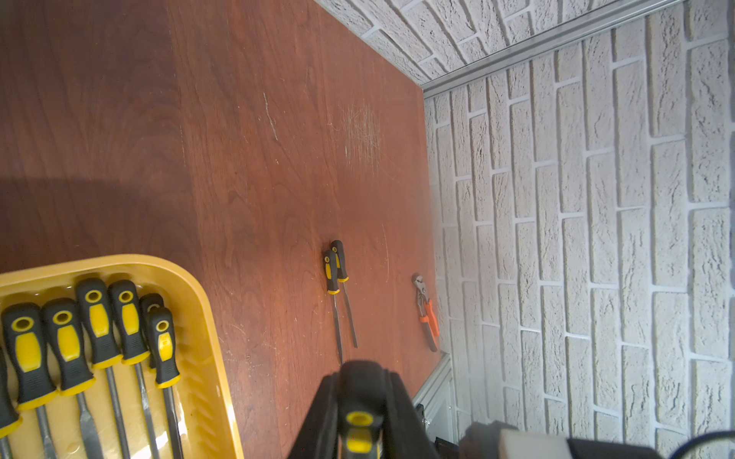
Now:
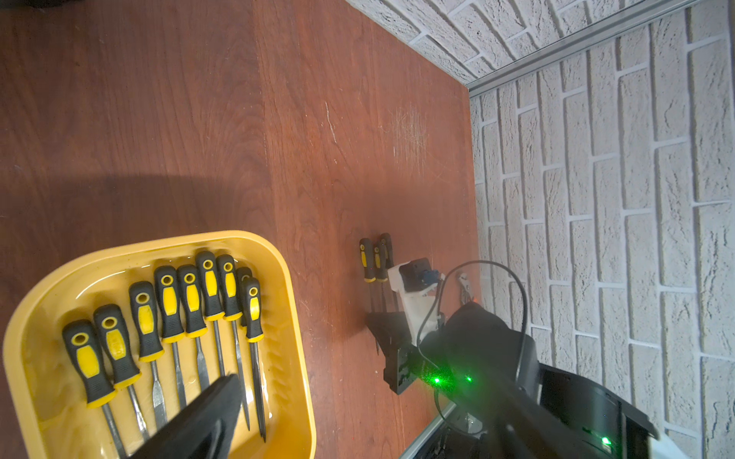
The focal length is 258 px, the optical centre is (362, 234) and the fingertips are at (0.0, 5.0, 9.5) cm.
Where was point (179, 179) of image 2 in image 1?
[46, 184]
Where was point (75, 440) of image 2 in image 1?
out of view
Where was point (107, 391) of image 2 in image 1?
out of view
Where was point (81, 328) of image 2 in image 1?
out of view
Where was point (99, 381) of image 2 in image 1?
out of view
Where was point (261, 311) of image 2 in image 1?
[176, 348]
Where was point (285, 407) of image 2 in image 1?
[212, 456]
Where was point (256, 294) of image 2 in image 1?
[167, 329]
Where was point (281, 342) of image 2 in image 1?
[204, 382]
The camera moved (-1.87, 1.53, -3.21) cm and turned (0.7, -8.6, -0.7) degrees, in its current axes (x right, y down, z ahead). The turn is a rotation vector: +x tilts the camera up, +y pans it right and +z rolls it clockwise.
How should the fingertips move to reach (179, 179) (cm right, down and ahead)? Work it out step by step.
Same point in image 1: (46, 184)
Lens distortion: small
With the camera's turn undone = (46, 184) rotated by (-0.7, 8.6, 0.7) degrees = (129, 191)
Disparity in x = 129 - 179 = -50 px
Pixels from centre = 129 - 362 = -233 px
Depth = (focal length × move right - pixels from centre × move ahead) / disparity = (258 × (-1.87) - (-233) × (-3.21)) / (-50) = (-482.46 - 747.93) / (-50) = -1230.39 / (-50) = 24.6 cm
Right of the camera ≈ -17.5 cm
Down from the camera ≈ -5.0 cm
Offset = (right, down, depth) - fingertips = (-17.5, -5.0, 24.6) - (0.0, 5.0, 9.5) = (-17.5, -10.0, 15.1) cm
Is that point where the fingertips would close? no
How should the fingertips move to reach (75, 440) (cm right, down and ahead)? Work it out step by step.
Same point in image 1: out of view, so can't triangulate
Depth ≈ 17.8 cm
Right of the camera ≈ -20.0 cm
Down from the camera ≈ 13.4 cm
Offset = (right, down, depth) - fingertips = (-20.0, 13.4, 17.8) - (0.0, 5.0, 9.5) = (-20.0, 8.4, 8.3) cm
Is that point where the fingertips would close? no
